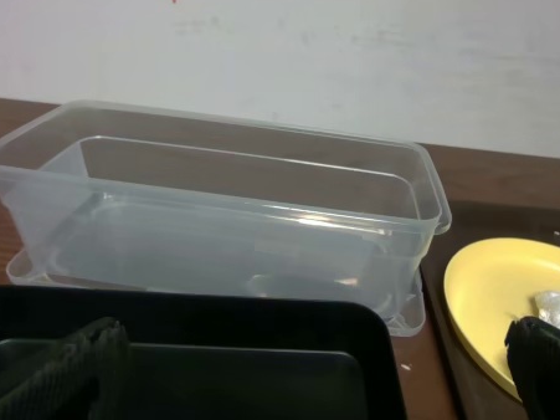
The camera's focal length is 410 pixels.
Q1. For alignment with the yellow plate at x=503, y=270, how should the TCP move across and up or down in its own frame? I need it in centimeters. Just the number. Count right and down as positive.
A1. +16.9, +14.8

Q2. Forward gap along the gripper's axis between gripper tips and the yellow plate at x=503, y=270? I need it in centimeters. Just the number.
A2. 22.8

